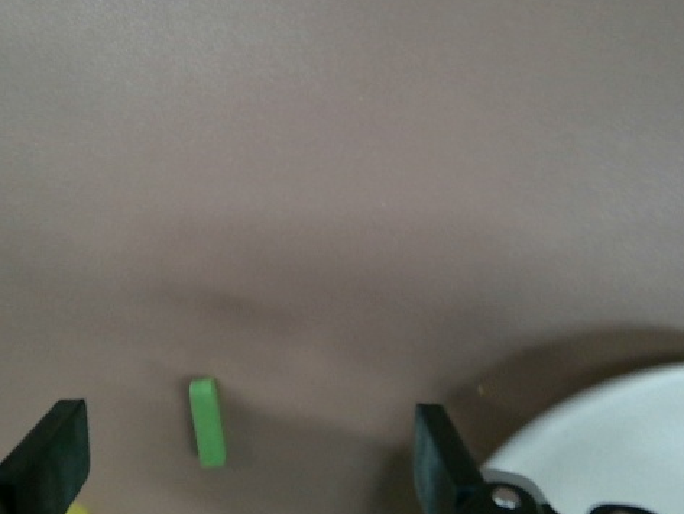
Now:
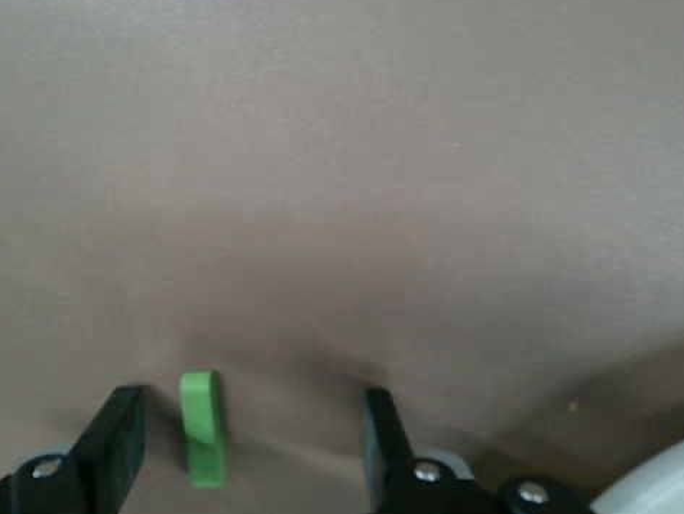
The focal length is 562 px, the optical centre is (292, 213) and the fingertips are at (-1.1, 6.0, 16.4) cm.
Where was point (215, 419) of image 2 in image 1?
[218, 413]
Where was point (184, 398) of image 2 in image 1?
[192, 401]
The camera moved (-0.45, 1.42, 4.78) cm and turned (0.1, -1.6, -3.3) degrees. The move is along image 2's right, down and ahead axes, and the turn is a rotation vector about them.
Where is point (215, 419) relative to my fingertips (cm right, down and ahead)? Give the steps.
Match in image 1: (218, 413)
Lens distortion: small, but there's too little parallax to triangulate reliably
Depth ~ 15.2 cm
Right of the camera = (x - centre x) * depth / focal length = (215 - 292) * 15.2 / 562 = -2.1 cm
Down from the camera = (y - centre y) * depth / focal length = (419 - 213) * 15.2 / 562 = 5.6 cm
From the fingertips = (right, down, depth) - fingertips = (-2.1, 5.6, 15.2) - (-1.1, 6.0, 16.4) = (-1.0, -0.4, -1.2) cm
If I closed now, would that point be between the fingertips? yes
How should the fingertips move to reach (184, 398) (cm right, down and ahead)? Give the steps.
Match in image 1: (192, 401)
Lens distortion: small
With the camera's turn undone = (192, 401) rotated by (-0.1, 1.6, 3.3) degrees = (197, 396)
Disparity in x = 197 - 184 = 13 px
Pixels from centre = 197 - 292 = -95 px
Depth = (focal length * move right - pixels from centre * move ahead) / disparity = (562 * (-0.45) - (-95) * 4.78) / 13 = (-252.9 - (-454.1)) / 13 = 201.2 / 13 = 15.5 cm
Right of the camera = (x - centre x) * depth / focal length = (184 - 292) * 15.5 / 562 = -3.0 cm
Down from the camera = (y - centre y) * depth / focal length = (398 - 213) * 15.5 / 562 = 5.1 cm
From the fingertips = (right, down, depth) - fingertips = (-3.0, 5.1, 15.5) - (-1.1, 6.0, 16.4) = (-1.9, -0.9, -0.9) cm
If I closed now, would that point be between the fingertips? yes
